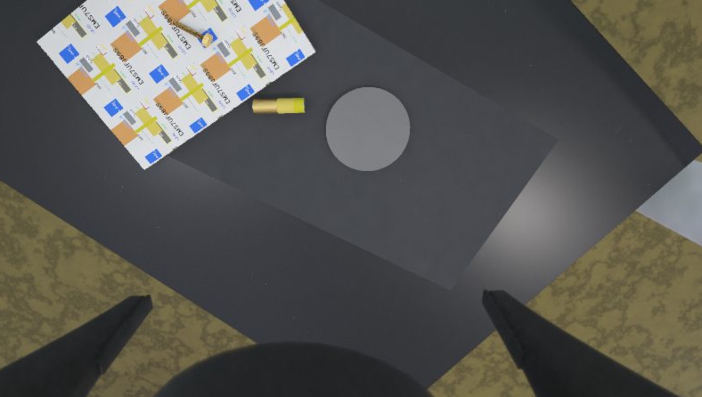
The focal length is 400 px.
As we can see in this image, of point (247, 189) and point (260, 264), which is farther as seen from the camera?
point (260, 264)

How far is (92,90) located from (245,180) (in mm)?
166

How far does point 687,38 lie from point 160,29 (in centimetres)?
154.3

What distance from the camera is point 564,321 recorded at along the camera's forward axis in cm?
160.4

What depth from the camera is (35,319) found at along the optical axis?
5.119 ft

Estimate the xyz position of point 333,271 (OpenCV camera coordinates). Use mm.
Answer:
(-20, 86, 464)

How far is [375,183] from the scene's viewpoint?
42.7 cm

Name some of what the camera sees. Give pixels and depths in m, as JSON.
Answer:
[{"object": "book", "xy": [169, 64], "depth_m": 0.370}, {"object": "coaster", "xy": [367, 128], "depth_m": 0.403}, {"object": "battery", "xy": [279, 106], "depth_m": 0.383}, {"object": "bolt", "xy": [204, 38], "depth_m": 0.352}]

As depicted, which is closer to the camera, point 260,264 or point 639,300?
point 260,264

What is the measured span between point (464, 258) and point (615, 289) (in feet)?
4.735

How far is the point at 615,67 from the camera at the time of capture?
39.2 cm

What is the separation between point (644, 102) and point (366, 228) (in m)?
0.308

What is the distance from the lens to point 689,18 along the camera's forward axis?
123.0 cm

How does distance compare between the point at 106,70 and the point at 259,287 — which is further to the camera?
the point at 259,287

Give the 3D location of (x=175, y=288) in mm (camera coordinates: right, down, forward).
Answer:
(-209, 108, 468)

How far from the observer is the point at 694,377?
171.3 centimetres

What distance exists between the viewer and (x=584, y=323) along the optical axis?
1608 mm

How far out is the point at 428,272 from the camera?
465mm
